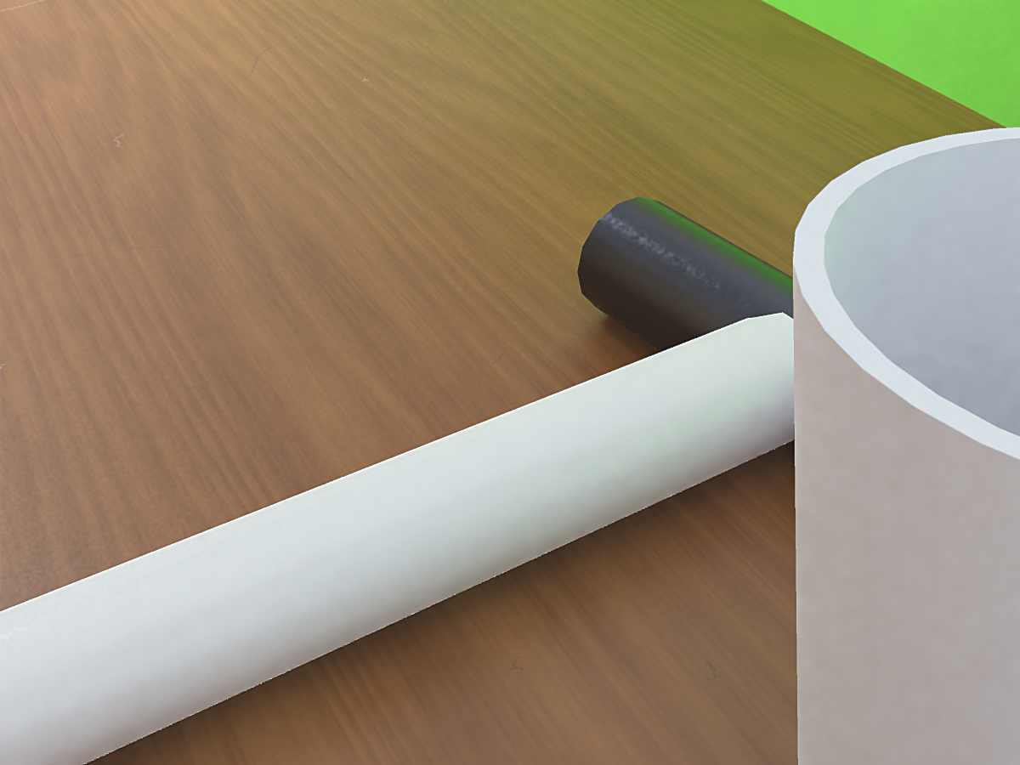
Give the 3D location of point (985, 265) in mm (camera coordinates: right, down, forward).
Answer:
(58, -14, 177)

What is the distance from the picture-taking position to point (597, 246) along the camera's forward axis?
12.13 inches

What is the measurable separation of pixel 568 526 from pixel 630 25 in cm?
27.9

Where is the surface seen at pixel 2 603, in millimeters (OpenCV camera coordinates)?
(-85, 37, 244)

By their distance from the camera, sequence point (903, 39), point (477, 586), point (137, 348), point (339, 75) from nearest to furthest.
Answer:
point (477, 586)
point (137, 348)
point (339, 75)
point (903, 39)

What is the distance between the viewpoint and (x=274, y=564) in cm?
21.6

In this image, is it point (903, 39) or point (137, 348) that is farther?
point (903, 39)

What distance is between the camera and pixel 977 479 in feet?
0.398

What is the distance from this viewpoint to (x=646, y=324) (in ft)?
0.981

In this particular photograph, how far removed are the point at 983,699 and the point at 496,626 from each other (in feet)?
0.377

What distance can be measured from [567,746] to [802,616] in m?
0.066

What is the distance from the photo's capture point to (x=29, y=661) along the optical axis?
0.198m

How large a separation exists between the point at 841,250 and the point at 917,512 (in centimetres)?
3.9

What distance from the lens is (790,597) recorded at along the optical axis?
24.6 cm

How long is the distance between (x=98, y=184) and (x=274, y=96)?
0.071 metres

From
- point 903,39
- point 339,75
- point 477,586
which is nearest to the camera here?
point 477,586

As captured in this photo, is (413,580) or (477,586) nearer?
(413,580)

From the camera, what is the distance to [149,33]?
0.471 m

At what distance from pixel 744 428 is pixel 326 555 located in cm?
8.2

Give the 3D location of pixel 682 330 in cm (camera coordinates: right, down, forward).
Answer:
(3.4, -1.0, 28.9)

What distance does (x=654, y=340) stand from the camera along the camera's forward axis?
30.0 centimetres

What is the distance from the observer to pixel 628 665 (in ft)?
0.761
